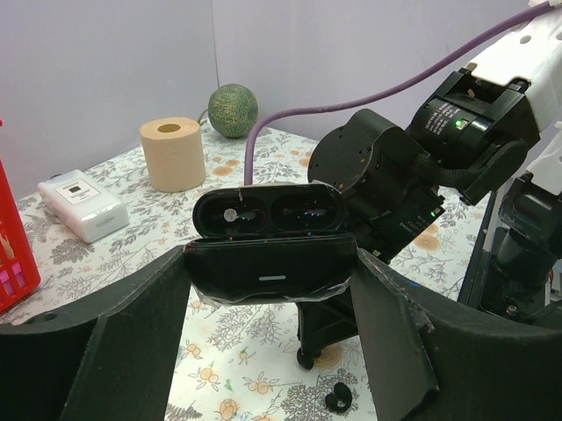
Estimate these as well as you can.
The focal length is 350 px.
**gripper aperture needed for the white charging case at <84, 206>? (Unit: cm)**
8.0cm

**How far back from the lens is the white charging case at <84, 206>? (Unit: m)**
0.520m

